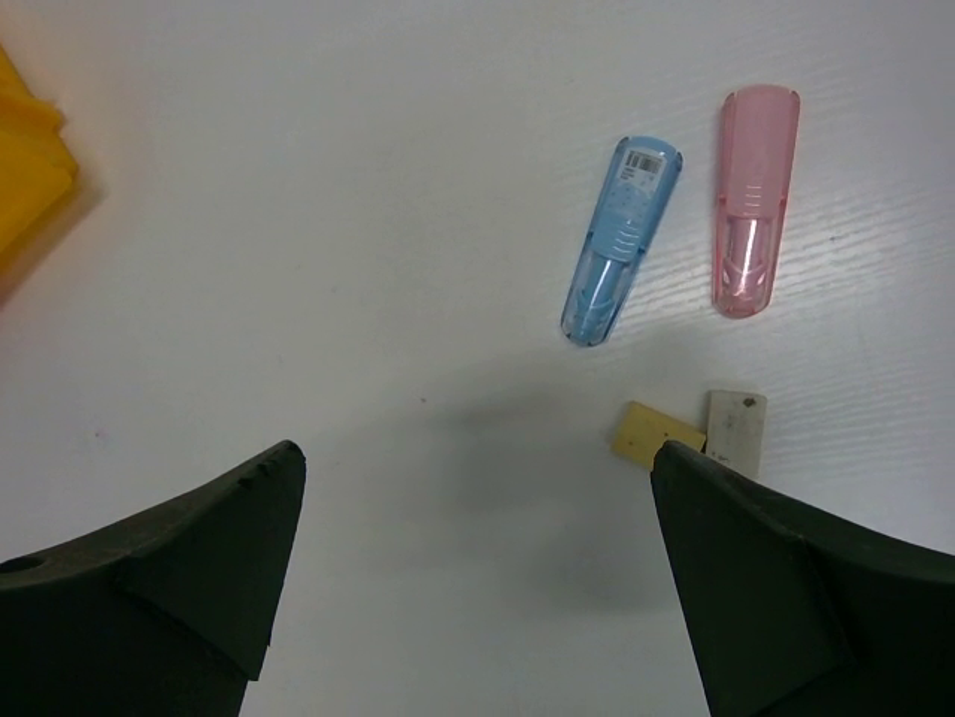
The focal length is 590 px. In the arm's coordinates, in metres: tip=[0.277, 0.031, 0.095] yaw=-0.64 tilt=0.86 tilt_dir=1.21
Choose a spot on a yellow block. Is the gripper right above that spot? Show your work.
Yellow block: pixel (645, 429)
Where the gripper would land: (555, 411)
Gap right in the picture: about 0.037 m
Gap up in the picture: about -0.005 m
Picture right, in the arm's axes = (cos(yaw), sin(yaw)) = (cos(-0.64), sin(-0.64)) = (0.802, -0.597)
Picture up, in the arm's axes = (-sin(yaw), cos(yaw)) = (0.597, 0.802)
Move = gap right * picture right + gap up * picture up = 0.037 * (0.802, -0.597) + (-0.005) * (0.597, 0.802) = (0.027, -0.026) m
Target = tip + move = (0.277, 0.031) + (0.027, -0.026) = (0.304, 0.005) m
Length of the move = sqrt(0.027^2 + (-0.026)^2) = 0.037 m
Lined up (within 0.02 m)? 0.037 >= 0.02, so no
